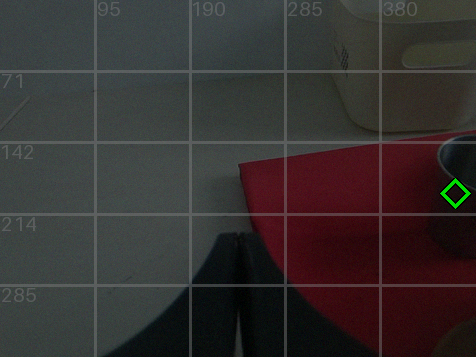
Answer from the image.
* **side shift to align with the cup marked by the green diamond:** 0.165 metres to the right
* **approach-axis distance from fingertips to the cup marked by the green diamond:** 0.154 metres
